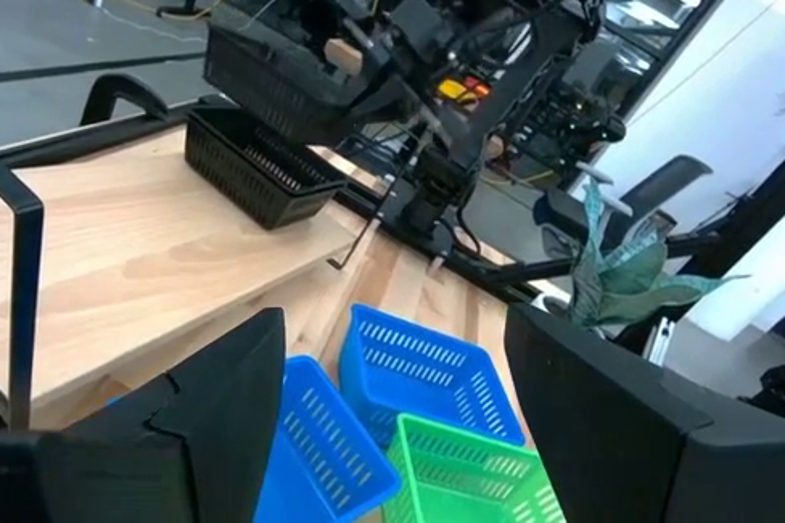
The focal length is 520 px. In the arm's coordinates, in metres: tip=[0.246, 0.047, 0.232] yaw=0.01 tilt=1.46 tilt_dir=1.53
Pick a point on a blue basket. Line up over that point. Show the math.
Blue basket: at (414, 370)
Where the gripper would land: below the image
Gap right in the image ≈ 0.181 m
Gap up in the image ≈ 0.309 m
Image right, in the arm's axes = (cos(yaw), sin(yaw)) = (cos(0.01), sin(0.01)) = (1.000, 0.010)
Image up, in the arm's axes = (-sin(yaw), cos(yaw)) = (-0.010, 1.000)
Move = gap right * image right + gap up * image up = 0.181 * (1.000, 0.010) + 0.309 * (-0.010, 1.000) = (0.178, 0.311) m
New position = tip + move = (0.246, 0.047) + (0.178, 0.311) = (0.424, 0.358) m
Length of the move = sqrt(0.178^2 + 0.311^2) = 0.358 m
Already lined up (within 0.02 m)? 0.358 >= 0.02, so no
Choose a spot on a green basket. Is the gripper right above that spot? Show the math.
Green basket: at (475, 480)
Where the gripper would land: below the image
Gap right in the image ≈ 0.225 m
Gap up in the image ≈ 0.200 m
Image right, in the arm's axes = (cos(yaw), sin(yaw)) = (cos(0.01), sin(0.01)) = (1.000, 0.010)
Image up, in the arm's axes = (-sin(yaw), cos(yaw)) = (-0.010, 1.000)
Move = gap right * image right + gap up * image up = 0.225 * (1.000, 0.010) + 0.200 * (-0.010, 1.000) = (0.223, 0.202) m
New position = tip + move = (0.246, 0.047) + (0.223, 0.202) = (0.469, 0.249) m
Length of the move = sqrt(0.223^2 + 0.202^2) = 0.301 m
Lined up (within 0.02 m)? 0.301 >= 0.02, so no
